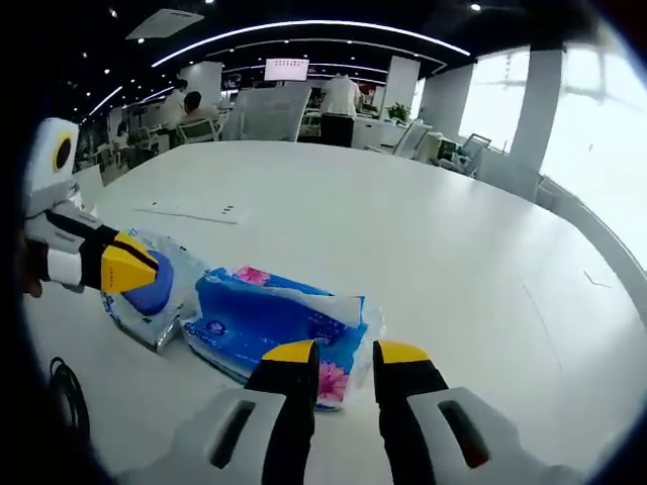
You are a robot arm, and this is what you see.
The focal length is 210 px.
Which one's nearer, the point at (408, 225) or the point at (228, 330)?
The point at (228, 330).

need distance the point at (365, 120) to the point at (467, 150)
Roughly 131.3 centimeters.

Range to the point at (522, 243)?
Roughly 39.1 centimeters.

